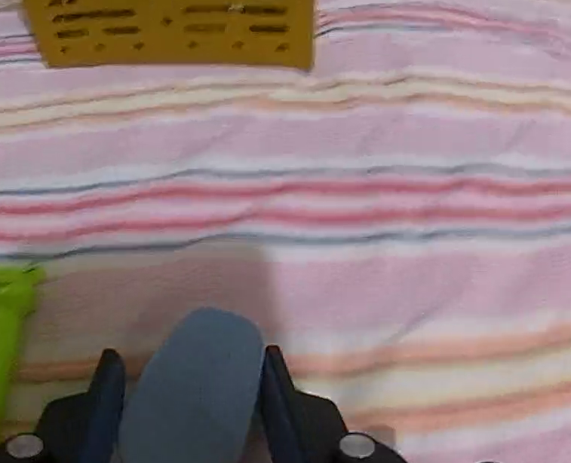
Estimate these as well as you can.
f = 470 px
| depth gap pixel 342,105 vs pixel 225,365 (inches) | 4 |
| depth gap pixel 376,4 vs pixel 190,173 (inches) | 4 |
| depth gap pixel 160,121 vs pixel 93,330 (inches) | 2 |
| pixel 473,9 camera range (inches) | 11 |
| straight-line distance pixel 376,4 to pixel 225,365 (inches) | 10 |
